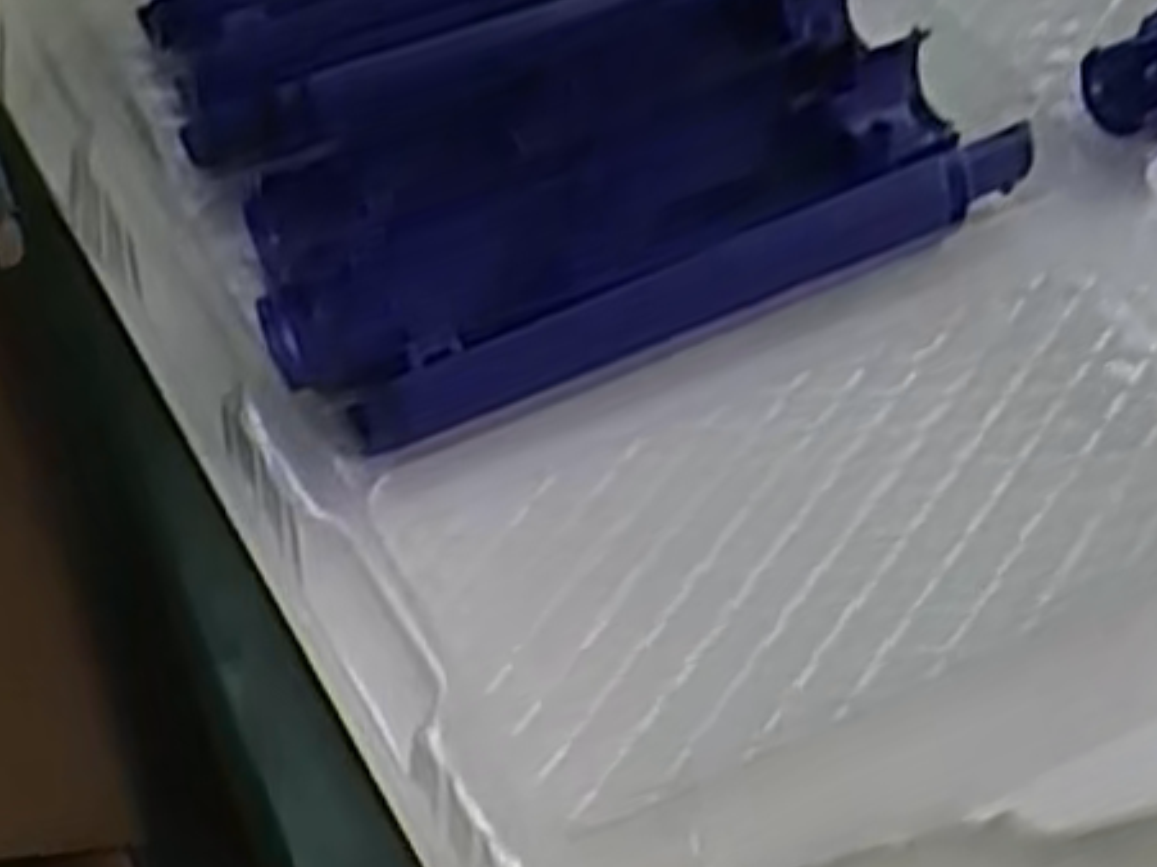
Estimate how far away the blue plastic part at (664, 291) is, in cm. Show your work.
Edges: (354, 430), (1034, 156)
True size ≈ 16.7 cm
Apparent size = sqrt((1034 - 354)^2 + (430 - 156)^2) = 733 px
Focal length ≈ 1790 px
Depth = focal length * true size / apparent size = 1790 * 16.7 / 733 = 40.8 cm
